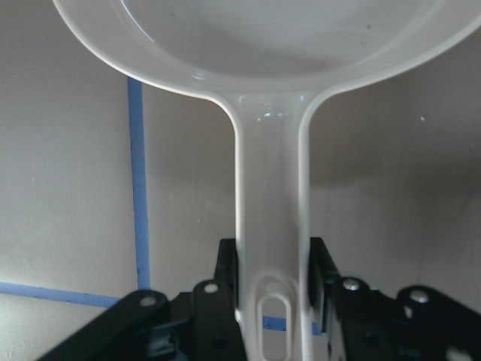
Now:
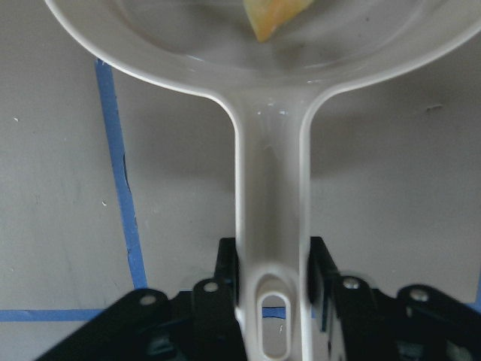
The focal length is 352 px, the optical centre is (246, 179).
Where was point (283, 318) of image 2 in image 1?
out of view
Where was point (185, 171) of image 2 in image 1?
out of view
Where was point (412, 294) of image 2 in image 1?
on the gripper
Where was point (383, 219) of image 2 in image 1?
out of view
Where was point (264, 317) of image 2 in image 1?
out of view
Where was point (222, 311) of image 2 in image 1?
on the gripper
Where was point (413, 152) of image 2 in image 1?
out of view
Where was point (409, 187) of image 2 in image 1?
out of view
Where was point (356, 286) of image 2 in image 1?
on the gripper
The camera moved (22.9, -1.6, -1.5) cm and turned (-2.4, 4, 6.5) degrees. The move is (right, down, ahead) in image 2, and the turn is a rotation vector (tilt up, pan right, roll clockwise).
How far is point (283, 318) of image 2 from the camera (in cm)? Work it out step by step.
Match in image 1: out of view, so can't triangulate
Estimated depth ≈ 24.8 cm
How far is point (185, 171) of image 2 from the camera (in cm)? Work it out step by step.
Match in image 1: out of view, so can't triangulate
Estimated depth ≈ 22.7 cm
